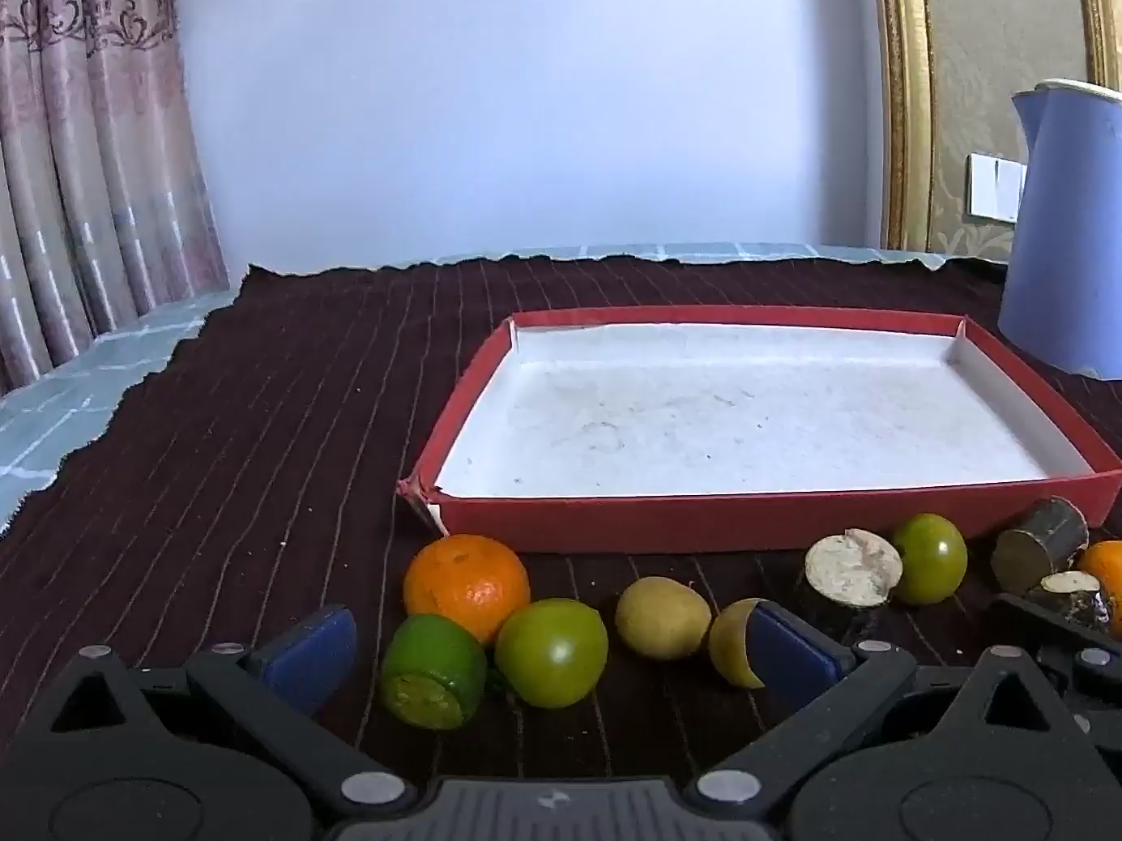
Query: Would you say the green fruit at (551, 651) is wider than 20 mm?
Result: yes
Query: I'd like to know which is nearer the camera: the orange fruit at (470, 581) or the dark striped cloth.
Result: orange fruit
